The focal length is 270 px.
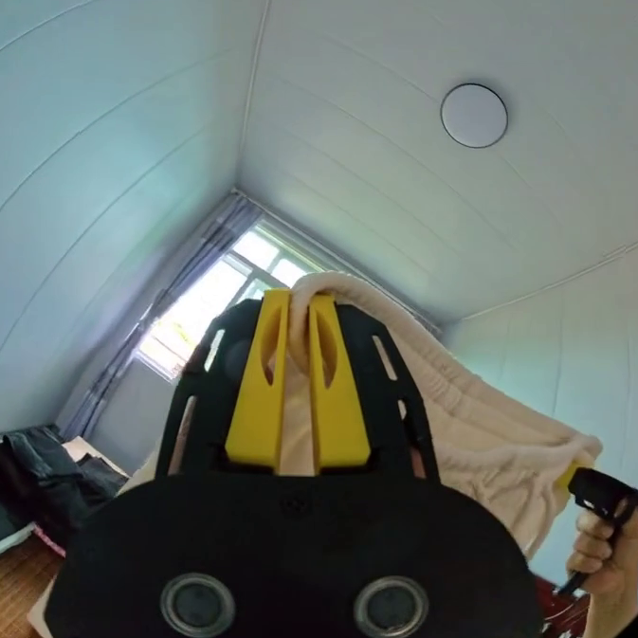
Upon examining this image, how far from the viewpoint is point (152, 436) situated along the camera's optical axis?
1.959 meters

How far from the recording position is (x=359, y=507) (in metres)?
0.049

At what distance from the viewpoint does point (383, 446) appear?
6.7 cm

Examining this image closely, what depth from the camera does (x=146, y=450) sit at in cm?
189.9

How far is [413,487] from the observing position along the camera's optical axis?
53 millimetres

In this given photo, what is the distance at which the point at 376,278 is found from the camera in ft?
9.301

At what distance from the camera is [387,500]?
0.166 feet

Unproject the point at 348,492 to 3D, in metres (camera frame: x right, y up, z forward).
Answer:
(0.007, -0.038, 0.052)

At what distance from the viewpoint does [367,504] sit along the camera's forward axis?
0.050 meters

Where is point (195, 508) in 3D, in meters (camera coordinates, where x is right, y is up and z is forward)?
(-0.025, -0.041, 0.045)

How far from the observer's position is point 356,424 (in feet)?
0.237
